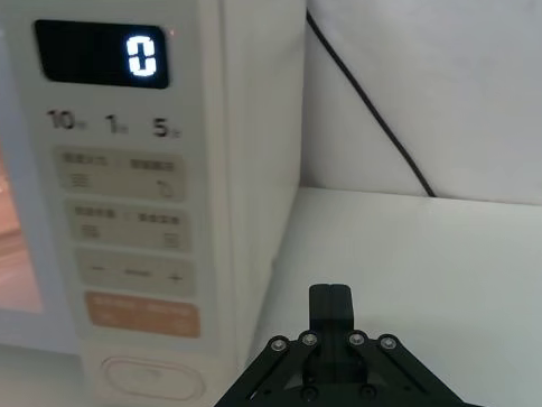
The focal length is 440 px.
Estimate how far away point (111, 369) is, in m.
0.238
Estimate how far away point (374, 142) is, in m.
0.495
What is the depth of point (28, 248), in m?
0.211
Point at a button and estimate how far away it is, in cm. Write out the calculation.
Pixel: (150, 377)
Edges: (102, 371), (205, 387)
Size in pixels = sqrt((205 - 102)^2 + (387 - 371)^2) = 104 px
Real size: about 5.8 cm
Depth = focal length * real size / size in pixels = 440 * 5.8 / 104 = 24.5 cm
